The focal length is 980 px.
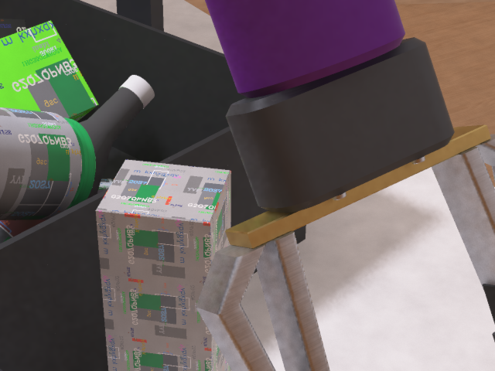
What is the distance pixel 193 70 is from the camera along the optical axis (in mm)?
997

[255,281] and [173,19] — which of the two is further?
[173,19]

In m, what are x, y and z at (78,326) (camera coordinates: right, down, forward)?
(-0.133, 0.111, 0.769)

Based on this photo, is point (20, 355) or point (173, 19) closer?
point (20, 355)

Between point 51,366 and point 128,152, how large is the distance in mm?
409

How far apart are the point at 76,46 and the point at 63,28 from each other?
0.089 feet

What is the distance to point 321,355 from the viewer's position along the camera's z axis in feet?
1.088

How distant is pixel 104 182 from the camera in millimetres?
971

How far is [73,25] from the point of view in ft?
3.621

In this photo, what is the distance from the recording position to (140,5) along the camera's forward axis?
1219 millimetres

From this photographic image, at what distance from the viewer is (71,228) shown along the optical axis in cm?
72.3

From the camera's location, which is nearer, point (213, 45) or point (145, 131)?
point (145, 131)

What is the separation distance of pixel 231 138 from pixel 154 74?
237 millimetres

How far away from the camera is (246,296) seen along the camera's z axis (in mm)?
910

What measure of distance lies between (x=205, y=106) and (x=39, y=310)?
34.7 cm

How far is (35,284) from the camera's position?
0.715m

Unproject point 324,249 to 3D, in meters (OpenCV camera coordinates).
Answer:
(0.077, 0.064, 0.977)
